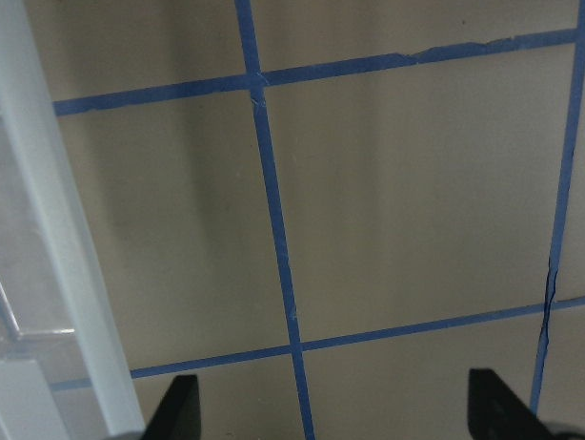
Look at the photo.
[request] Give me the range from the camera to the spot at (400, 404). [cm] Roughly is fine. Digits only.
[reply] 45
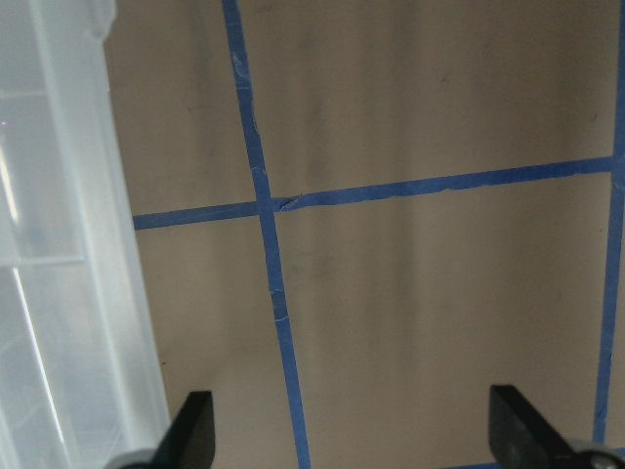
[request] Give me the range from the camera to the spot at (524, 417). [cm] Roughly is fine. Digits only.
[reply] 12
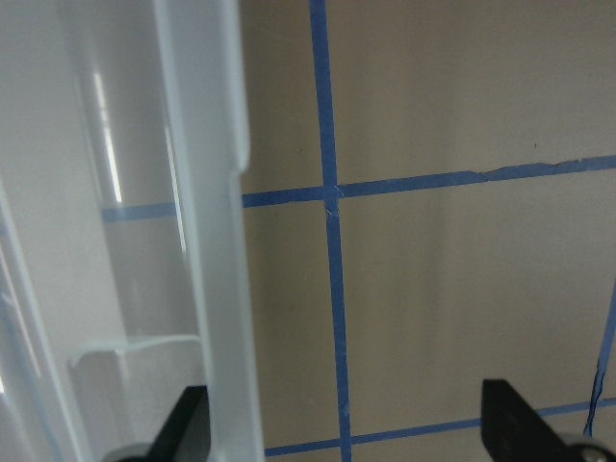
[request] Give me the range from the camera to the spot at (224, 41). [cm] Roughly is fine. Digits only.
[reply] 28
